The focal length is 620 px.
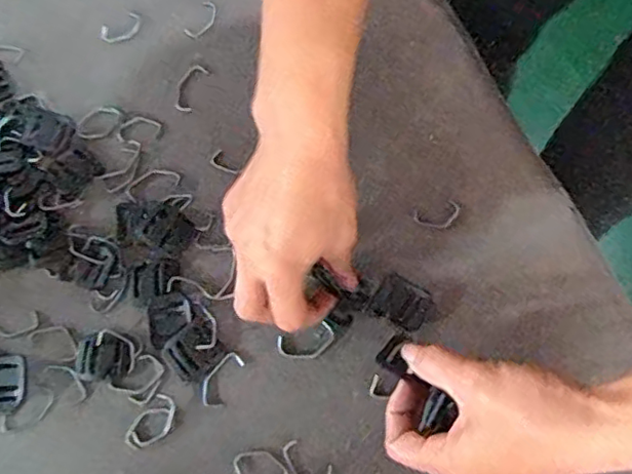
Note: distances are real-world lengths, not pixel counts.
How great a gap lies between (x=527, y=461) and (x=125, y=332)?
0.844 feet

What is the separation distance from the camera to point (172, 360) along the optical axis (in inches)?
15.79

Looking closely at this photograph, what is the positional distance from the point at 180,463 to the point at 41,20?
0.35 metres

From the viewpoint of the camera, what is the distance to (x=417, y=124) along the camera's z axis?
44.7 centimetres

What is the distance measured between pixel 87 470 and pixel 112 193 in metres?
0.18

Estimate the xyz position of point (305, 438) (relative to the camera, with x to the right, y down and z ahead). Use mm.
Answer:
(-7, 126, 388)

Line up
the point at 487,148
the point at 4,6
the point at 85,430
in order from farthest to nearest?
the point at 4,6 > the point at 487,148 > the point at 85,430

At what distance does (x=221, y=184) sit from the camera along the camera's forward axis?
43.5 cm

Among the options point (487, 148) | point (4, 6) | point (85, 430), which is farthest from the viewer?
point (4, 6)

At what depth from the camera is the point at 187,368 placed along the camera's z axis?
1.312ft

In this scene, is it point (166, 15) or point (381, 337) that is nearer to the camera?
point (381, 337)

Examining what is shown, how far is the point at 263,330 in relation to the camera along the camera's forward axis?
40.3 cm

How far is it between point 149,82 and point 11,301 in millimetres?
182

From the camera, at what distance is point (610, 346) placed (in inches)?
15.39

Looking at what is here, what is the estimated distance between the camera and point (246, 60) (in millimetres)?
451

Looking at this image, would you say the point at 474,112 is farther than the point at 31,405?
Yes

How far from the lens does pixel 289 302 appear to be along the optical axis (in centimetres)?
35.0

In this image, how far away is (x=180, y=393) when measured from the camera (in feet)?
1.30

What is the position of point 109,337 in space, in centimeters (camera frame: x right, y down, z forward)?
(-13.6, 6.6, 40.7)

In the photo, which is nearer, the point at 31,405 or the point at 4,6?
the point at 31,405

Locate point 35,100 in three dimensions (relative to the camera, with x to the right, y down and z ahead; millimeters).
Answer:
(-207, -101, 457)

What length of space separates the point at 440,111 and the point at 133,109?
0.22 metres

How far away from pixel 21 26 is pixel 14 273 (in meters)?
0.20
